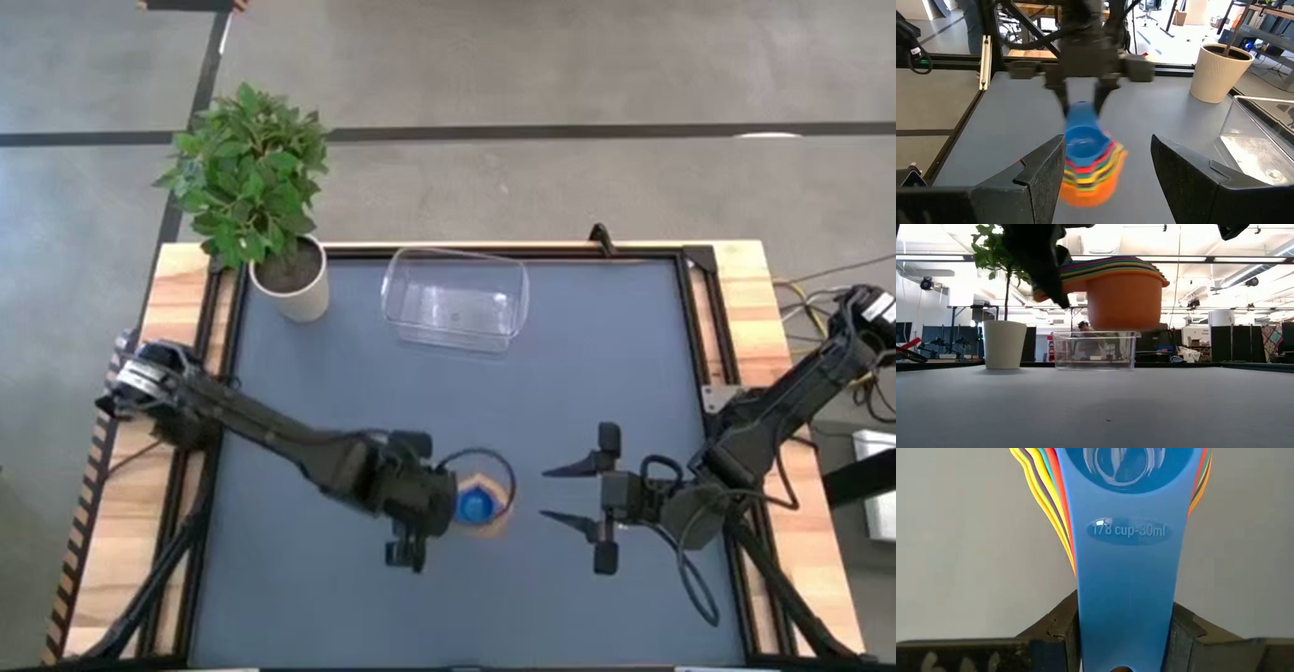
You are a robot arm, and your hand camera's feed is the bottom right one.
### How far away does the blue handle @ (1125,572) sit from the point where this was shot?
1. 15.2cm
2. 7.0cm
2. 7.0cm

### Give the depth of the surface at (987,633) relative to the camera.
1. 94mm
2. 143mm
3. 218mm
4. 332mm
3. 218mm

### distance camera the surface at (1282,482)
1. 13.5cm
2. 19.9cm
2. 19.9cm

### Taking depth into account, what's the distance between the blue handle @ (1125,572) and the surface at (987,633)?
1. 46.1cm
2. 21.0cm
2. 21.0cm

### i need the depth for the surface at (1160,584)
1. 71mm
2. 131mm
1. 71mm

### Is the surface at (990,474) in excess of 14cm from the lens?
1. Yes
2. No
1. Yes

